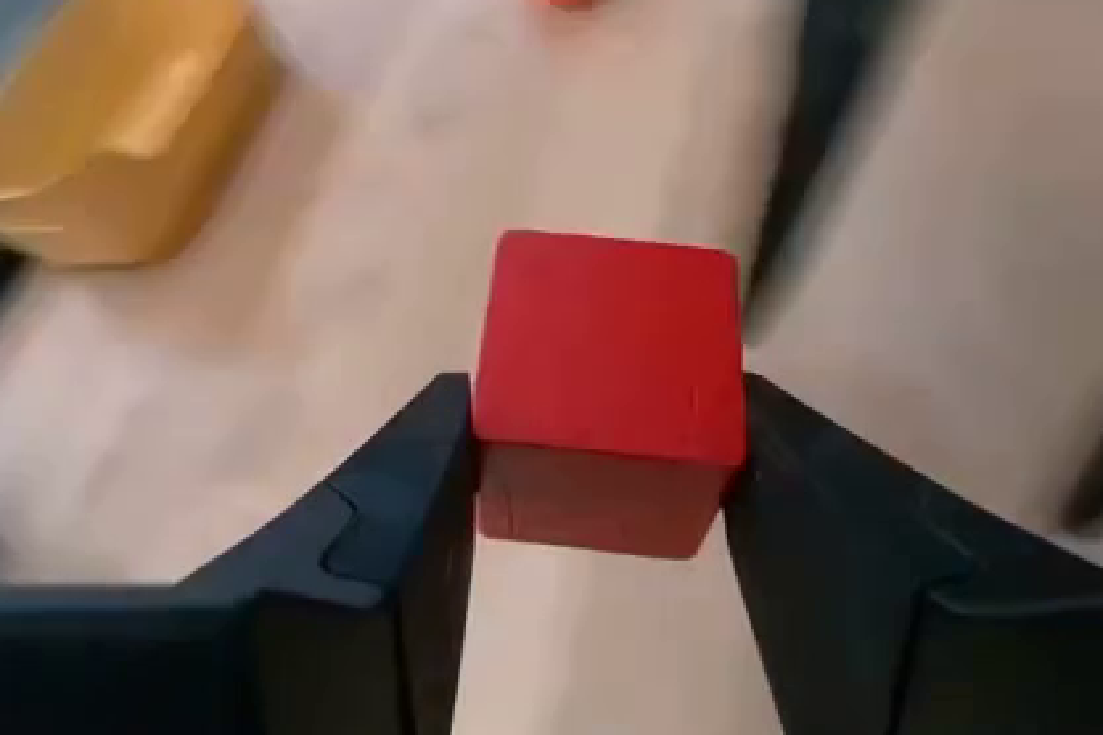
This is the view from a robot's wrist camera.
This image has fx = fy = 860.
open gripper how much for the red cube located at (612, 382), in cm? 2.9 cm or so.
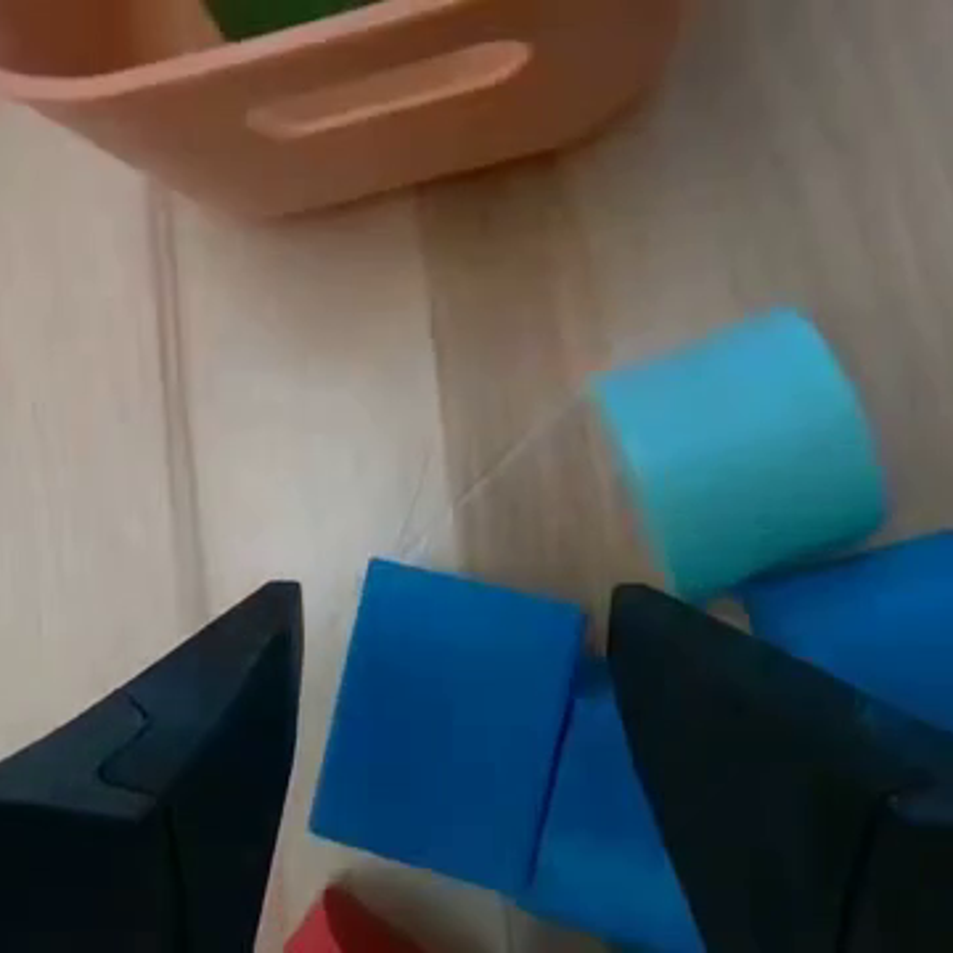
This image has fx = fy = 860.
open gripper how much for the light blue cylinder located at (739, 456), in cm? 3.1 cm or so.
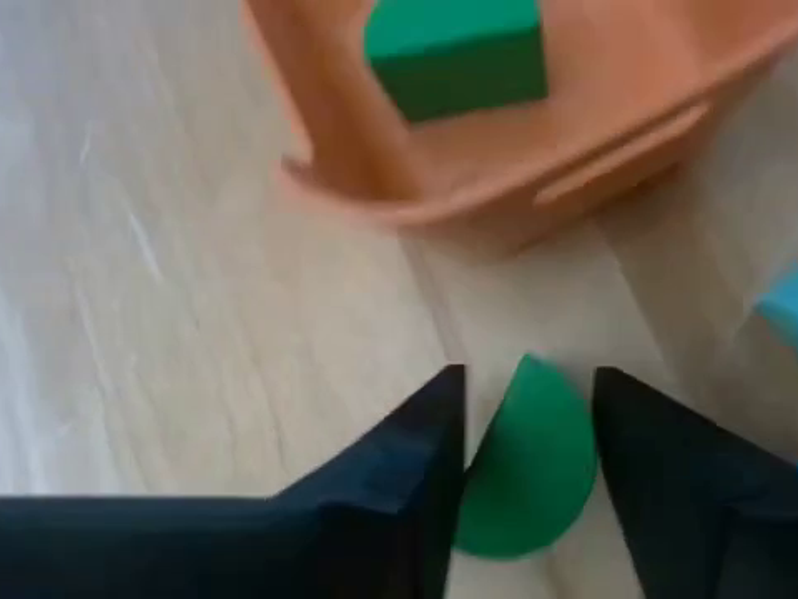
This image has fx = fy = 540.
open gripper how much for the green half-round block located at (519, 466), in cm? 2.2 cm or so.
